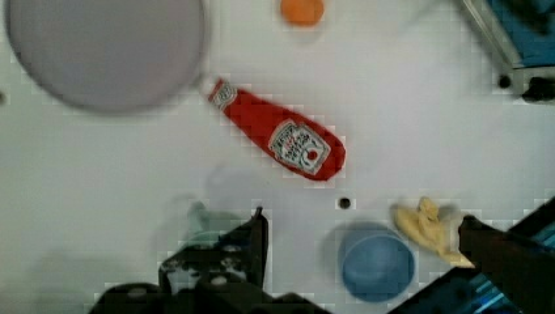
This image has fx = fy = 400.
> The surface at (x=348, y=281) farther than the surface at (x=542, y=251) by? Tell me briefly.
Close to 13.7 in.
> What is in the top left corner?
It is a round grey plate.
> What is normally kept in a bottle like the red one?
Tomato ketchup
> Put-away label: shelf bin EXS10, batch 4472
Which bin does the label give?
EXS10
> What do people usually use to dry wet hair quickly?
A hair dryer
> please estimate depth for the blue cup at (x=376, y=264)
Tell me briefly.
The camera is 18.9 in from the blue cup at (x=376, y=264).
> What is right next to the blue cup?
A pale yellow object is next to the blue cup, on its right.
